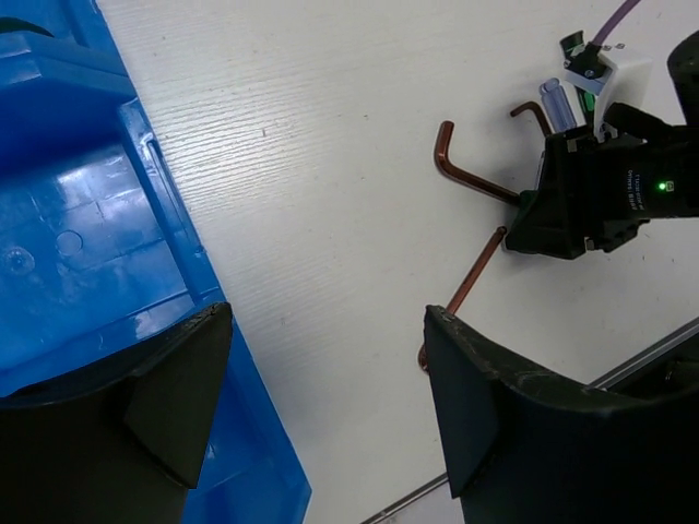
Which of the point at (530, 24) and the point at (51, 364) is at the greater distance from the camera?
Answer:
The point at (530, 24)
In this image, which is closer: the point at (167, 383) or the point at (570, 300)?
Answer:
The point at (167, 383)
Tell me which of the point at (529, 243) and the point at (170, 277) is more distant from the lens.
Answer:
The point at (529, 243)
What's the camera depth reading for the point at (369, 68)? No need to be exact.
Answer:
37 centimetres
